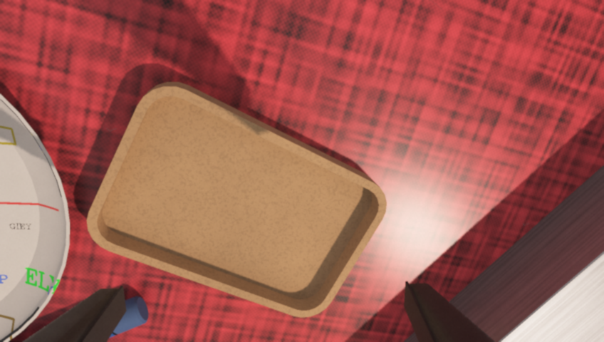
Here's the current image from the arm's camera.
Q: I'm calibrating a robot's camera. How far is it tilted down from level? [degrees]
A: 68
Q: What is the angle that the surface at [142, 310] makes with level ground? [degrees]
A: 89
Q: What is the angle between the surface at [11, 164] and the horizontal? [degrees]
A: 0
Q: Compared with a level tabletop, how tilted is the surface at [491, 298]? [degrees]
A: 90
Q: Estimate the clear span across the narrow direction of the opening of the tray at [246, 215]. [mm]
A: 64
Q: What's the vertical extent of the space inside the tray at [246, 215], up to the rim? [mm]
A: 9
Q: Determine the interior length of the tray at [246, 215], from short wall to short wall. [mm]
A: 103
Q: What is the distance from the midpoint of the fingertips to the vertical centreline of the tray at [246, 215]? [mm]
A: 2
